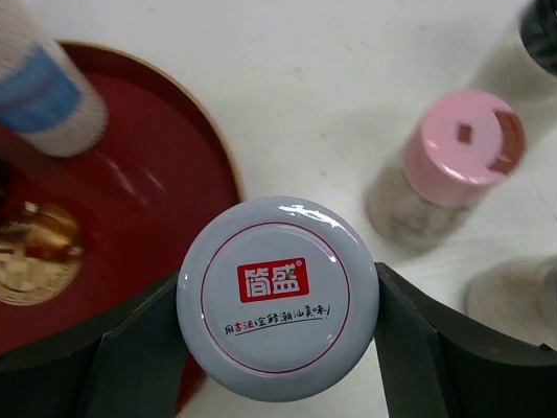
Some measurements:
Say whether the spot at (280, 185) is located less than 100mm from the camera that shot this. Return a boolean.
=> false
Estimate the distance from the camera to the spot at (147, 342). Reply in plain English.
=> About 101mm from the camera.
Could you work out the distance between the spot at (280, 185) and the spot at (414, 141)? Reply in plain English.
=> 119mm
